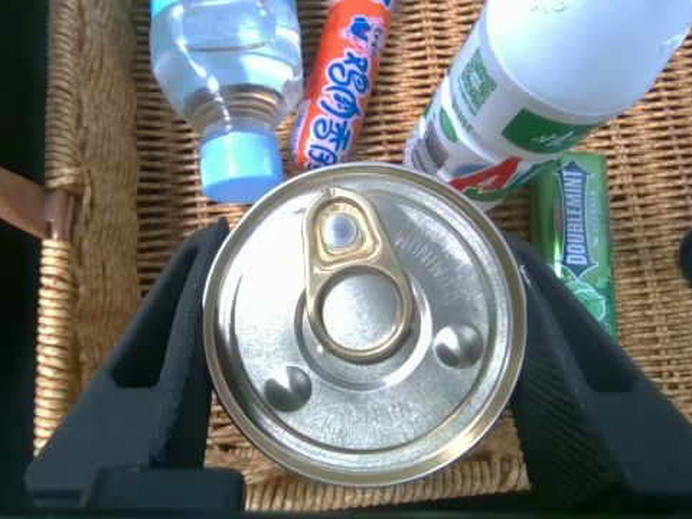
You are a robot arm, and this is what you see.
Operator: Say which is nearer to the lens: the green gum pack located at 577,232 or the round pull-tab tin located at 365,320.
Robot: the round pull-tab tin
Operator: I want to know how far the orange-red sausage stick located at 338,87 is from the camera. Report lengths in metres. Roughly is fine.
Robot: 0.20 metres
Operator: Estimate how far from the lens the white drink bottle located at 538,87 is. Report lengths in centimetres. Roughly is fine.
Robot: 13 centimetres
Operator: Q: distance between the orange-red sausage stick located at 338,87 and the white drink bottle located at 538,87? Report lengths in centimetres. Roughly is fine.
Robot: 10 centimetres
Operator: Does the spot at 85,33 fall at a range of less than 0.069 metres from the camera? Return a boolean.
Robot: false
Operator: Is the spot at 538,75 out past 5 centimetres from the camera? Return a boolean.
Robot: true
